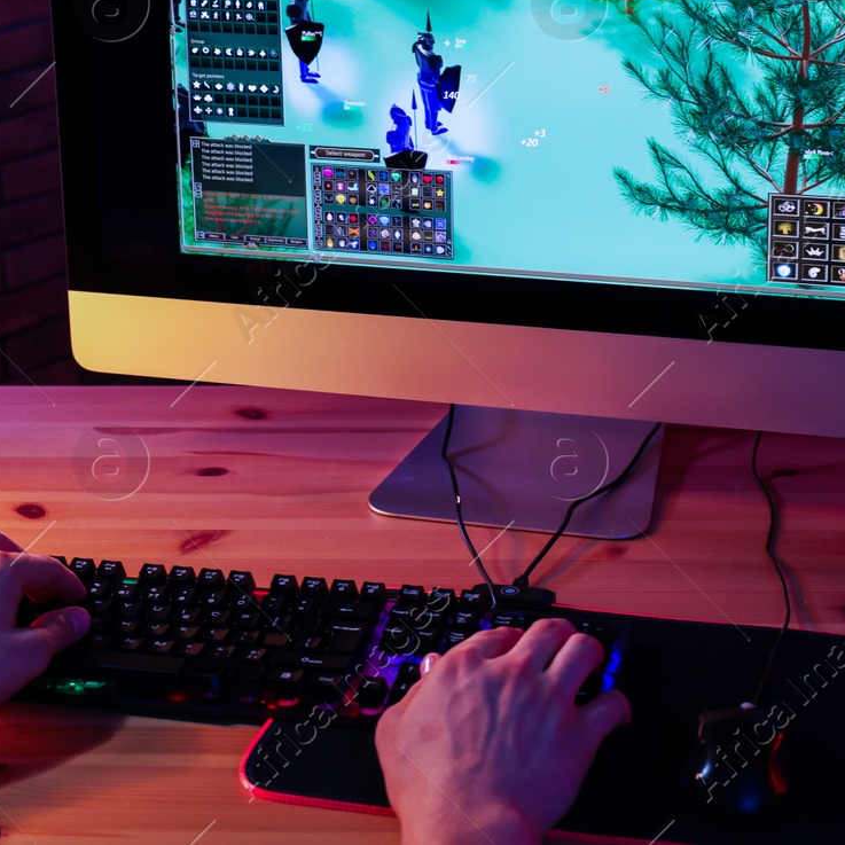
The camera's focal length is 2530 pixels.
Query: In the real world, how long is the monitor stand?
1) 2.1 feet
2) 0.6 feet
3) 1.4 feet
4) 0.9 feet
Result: 2
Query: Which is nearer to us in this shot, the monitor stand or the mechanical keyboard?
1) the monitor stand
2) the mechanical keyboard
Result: 2
